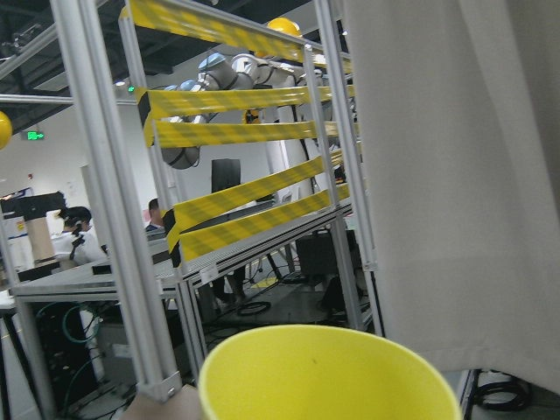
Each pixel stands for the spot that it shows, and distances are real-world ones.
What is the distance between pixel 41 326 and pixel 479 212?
2.07 m

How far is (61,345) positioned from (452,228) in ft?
6.70

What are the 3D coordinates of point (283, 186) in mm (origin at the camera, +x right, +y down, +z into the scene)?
(18, -115, 1882)

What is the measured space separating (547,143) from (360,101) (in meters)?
0.35

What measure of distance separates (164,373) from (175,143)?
103.9cm

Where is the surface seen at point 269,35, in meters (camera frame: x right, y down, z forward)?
(-0.048, -0.837, 1.929)

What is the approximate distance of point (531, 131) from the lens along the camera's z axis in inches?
26.13

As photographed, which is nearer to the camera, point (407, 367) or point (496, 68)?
point (407, 367)

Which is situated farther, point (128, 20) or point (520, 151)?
point (128, 20)

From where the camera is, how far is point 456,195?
812 mm

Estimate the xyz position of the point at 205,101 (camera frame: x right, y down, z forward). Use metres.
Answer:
(-0.278, -0.407, 1.507)

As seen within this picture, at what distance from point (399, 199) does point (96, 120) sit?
62.8 centimetres

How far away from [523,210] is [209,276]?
38.35 inches

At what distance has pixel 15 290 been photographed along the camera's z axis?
6.166 ft

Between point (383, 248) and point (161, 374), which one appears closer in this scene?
point (161, 374)

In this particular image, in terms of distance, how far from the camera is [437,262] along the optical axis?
0.84 metres

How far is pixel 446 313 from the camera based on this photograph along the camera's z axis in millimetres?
843

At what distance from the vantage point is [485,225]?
30.92 inches

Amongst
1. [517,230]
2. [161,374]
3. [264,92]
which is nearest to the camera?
[161,374]

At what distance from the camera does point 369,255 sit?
920 mm

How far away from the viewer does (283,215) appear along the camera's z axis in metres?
1.85

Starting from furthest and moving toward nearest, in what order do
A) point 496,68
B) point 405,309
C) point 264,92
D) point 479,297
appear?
point 264,92 > point 405,309 > point 479,297 > point 496,68

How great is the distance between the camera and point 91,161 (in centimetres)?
40.3
